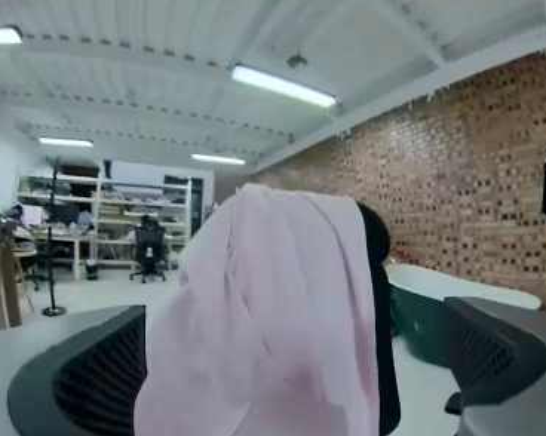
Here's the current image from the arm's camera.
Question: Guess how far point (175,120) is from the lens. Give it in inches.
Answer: 145.5 inches

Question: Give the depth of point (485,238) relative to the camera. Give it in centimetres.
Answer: 140.8 centimetres

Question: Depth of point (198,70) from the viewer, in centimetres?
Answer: 227.6 centimetres

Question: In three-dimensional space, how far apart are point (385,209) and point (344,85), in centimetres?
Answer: 174.2 centimetres

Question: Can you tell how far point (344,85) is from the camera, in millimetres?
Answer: 2562 millimetres

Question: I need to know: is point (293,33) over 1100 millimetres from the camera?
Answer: yes

